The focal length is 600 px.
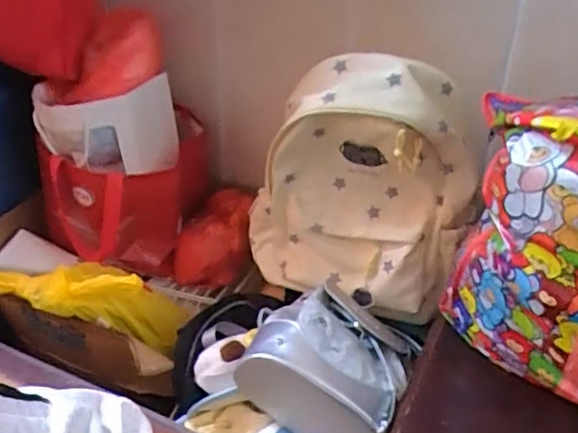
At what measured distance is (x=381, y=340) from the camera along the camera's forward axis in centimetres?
82.2

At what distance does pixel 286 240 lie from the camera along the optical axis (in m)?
0.927

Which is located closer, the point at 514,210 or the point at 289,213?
the point at 514,210

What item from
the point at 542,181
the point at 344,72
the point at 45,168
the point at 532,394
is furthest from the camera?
the point at 45,168

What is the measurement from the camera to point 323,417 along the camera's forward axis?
29.17 inches

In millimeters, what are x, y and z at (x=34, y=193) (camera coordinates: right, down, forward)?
(-424, -39, 1008)

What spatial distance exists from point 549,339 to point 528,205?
0.490 ft

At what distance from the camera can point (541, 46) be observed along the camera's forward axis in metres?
0.835

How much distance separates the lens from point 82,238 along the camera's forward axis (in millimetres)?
979

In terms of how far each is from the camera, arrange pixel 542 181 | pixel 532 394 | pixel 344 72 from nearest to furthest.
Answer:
pixel 542 181 → pixel 532 394 → pixel 344 72

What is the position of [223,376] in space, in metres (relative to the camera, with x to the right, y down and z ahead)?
(-0.085, 0.208, 0.783)

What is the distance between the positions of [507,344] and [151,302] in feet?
1.645

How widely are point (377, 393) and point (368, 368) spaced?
4.0 cm

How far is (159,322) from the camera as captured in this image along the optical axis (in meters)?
0.888

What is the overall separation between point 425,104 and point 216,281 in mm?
442

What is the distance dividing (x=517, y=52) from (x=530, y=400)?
0.468m

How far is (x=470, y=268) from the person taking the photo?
71.8 cm

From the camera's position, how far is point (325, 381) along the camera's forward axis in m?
0.698

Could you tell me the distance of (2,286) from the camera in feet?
2.786

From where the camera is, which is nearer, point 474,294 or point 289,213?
point 474,294

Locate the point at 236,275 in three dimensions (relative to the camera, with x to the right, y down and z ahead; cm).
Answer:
(-8.6, 9.6, 99.0)

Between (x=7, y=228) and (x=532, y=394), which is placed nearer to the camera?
(x=532, y=394)

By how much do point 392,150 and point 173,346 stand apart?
421mm
